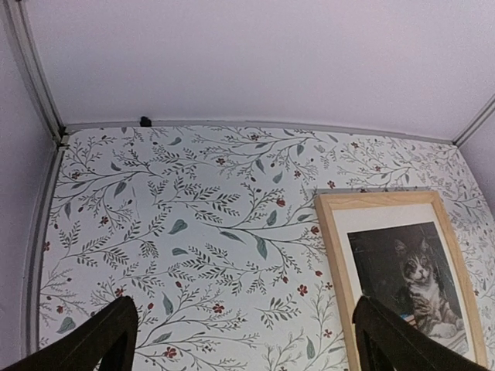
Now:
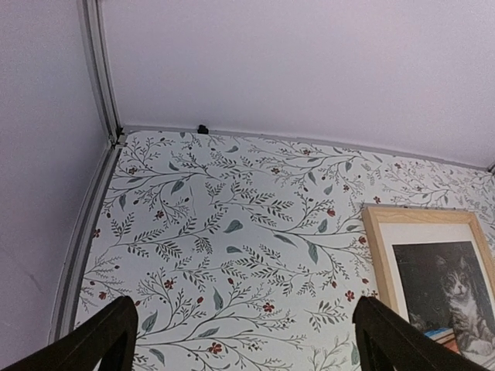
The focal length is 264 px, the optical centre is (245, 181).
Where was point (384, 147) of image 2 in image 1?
[340, 125]
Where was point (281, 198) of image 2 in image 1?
[227, 191]
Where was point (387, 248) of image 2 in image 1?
[342, 237]
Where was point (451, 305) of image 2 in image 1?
[411, 291]
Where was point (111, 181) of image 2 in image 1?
[56, 189]
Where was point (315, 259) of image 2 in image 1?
[265, 254]
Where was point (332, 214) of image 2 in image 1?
[282, 204]
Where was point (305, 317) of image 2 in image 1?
[257, 315]
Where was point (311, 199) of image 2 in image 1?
[259, 190]
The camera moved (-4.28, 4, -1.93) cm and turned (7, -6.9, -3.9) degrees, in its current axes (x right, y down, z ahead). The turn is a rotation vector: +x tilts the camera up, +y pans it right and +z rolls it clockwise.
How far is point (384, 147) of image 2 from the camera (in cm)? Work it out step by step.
Same point in image 1: (340, 125)
Lens distortion: too large to triangulate
Depth ≈ 59.6 cm
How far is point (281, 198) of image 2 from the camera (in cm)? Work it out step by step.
Same point in image 1: (227, 191)
Lens distortion: small
Corrected for the turn = (227, 191) rotated by (-7, 6.9, 3.9) degrees = (257, 223)
Disparity in y = 223 - 198 = 25 px
Pixels from centre = 223 - 181 = 42 px
Depth = (focal length × move down - pixels from centre × move ahead) / disparity = (264 × 4 - 42 × (-1.93)) / 25 = (1056 - (-81.06)) / 25 = 1137.06 / 25 = 45.5 cm
